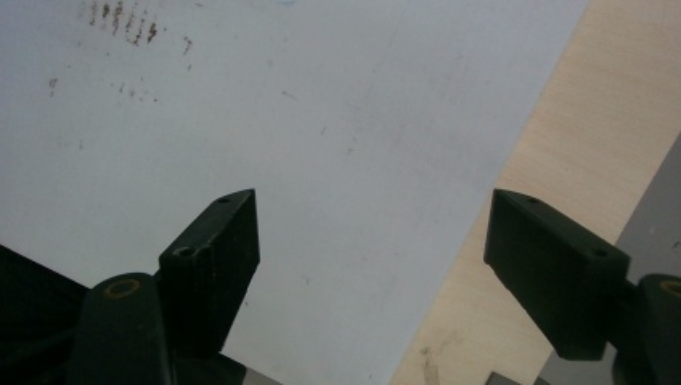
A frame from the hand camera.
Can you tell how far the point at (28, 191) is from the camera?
~31.9 cm
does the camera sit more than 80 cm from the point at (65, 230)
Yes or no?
no
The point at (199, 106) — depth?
~29.6 cm
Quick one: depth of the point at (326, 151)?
~29.0 cm
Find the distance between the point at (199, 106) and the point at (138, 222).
~11.8 cm
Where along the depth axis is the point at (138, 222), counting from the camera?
~31.2 cm
